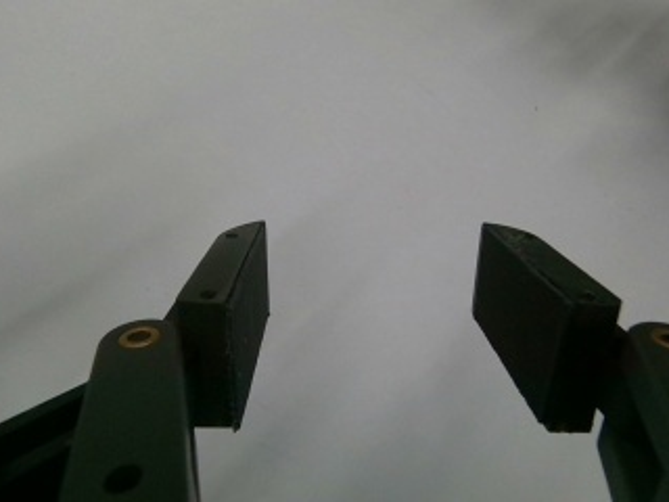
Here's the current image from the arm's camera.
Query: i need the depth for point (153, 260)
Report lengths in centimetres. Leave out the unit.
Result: 15.7
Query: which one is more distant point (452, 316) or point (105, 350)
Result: point (452, 316)
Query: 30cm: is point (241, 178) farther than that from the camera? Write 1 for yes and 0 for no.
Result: 0
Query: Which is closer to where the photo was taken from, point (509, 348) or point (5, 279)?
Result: point (509, 348)
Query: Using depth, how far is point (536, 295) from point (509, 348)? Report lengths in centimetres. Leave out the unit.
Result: 1.7
